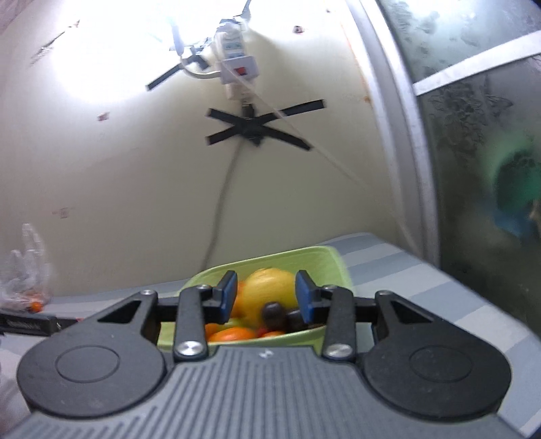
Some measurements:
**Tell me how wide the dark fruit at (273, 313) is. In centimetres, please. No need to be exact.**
about 2 centimetres

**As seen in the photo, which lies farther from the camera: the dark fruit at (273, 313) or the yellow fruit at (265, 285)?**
the yellow fruit

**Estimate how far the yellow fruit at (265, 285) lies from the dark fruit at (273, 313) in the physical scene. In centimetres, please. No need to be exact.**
about 4 centimetres

